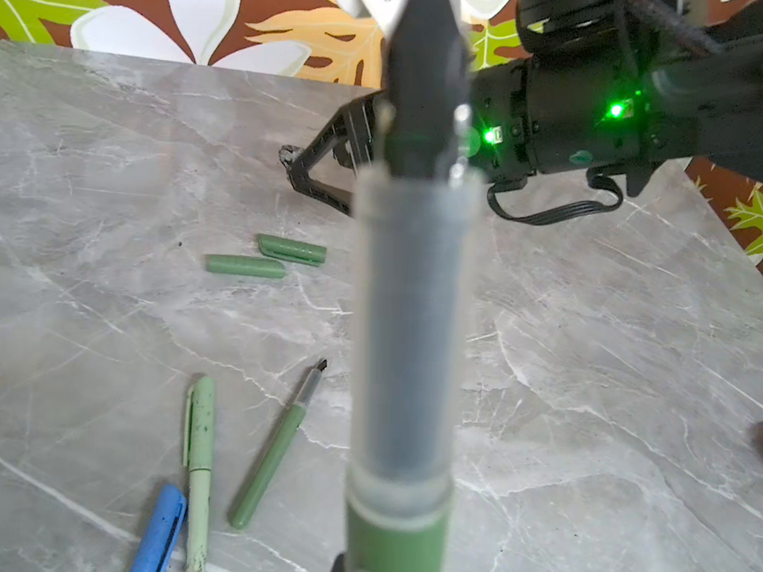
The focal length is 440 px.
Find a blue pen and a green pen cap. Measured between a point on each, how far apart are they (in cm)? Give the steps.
Blue pen: pixel (151, 564), depth ≈ 23.9 cm
Green pen cap: pixel (282, 249), depth ≈ 37.1 cm
Gap across the image ≈ 18.6 cm
Depth gap = 37.1 - 23.9 = 13.2 cm
Total distance = √(gap across the image² + depth gap²) = √(18.6² + 13.2²) = 22.8 cm
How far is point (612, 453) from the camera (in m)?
0.383
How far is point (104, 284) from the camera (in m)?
0.318
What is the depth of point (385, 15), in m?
0.234
